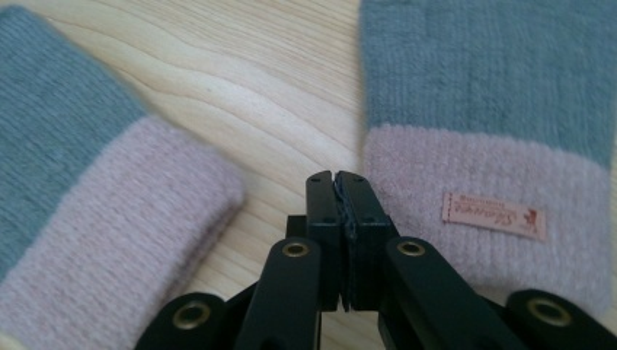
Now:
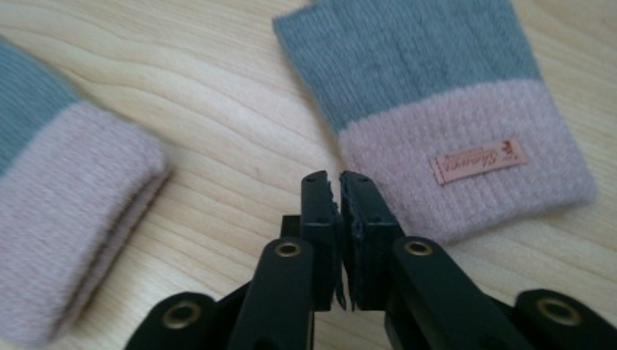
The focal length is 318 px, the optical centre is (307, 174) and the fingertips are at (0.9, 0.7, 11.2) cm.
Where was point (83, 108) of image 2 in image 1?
[153, 123]
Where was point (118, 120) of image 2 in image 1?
[191, 140]
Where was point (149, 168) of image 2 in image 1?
[228, 199]
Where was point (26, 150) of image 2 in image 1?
[93, 167]
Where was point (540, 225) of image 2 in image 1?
out of view
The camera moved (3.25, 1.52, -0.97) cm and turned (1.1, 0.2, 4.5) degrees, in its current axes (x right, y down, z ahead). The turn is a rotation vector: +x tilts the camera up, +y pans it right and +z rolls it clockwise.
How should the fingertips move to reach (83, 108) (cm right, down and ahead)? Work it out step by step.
Match in image 1: (153, 123)
Lens distortion: small
Corrected for the turn = (153, 123) rotated by (-1.1, -0.2, -4.5) degrees = (149, 141)
Parallax in x = 149 − 83 = 66 px
Pixels from centre = 149 − 307 = -158 px
Depth = (focal length × move right − pixels from centre × move ahead) ÷ parallax = (318 × 3.25 − (-158) × (-0.97)) ÷ 66 = (1033.5 − 153.26) ÷ 66 = 880.24 ÷ 66 = 13.3 cm
Right of the camera = (x − centre x) × depth ÷ focal length = (83 − 307) × 13.3 ÷ 318 = -9.4 cm
Down from the camera = (y − centre y) × depth ÷ focal length = (108 − 174) × 13.3 ÷ 318 = -2.8 cm
Offset = (right, down, depth) − fingertips = (-9.4, -2.8, 13.3) − (0.9, 0.7, 11.2) = (-10.3, -3.5, 2.1) cm
Between the fingers? no
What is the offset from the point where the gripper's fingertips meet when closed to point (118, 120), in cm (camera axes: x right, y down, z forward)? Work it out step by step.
Match in image 1: (191, 140)
Lens distortion: small
Corrected for the turn = (191, 140) rotated by (-1.1, -0.2, -4.5) degrees = (188, 155)
Parallax in x = 188 − 118 = 70 px
Pixels from centre = 188 − 307 = -119 px
Depth = (focal length × move right − pixels from centre × move ahead) ÷ parallax = (318 × 3.25 − (-119) × (-0.97)) ÷ 70 = (1033.5 − 115.43) ÷ 70 = 918.07 ÷ 70 = 13.1 cm
Right of the camera = (x − centre x) × depth ÷ focal length = (118 − 307) × 13.1 ÷ 318 = -7.8 cm
Down from the camera = (y − centre y) × depth ÷ focal length = (120 − 174) × 13.1 ÷ 318 = -2.2 cm
Offset = (right, down, depth) − fingertips = (-7.8, -2.2, 13.1) − (0.9, 0.7, 11.2) = (-8.7, -2.9, 1.9) cm
Between the fingers? no
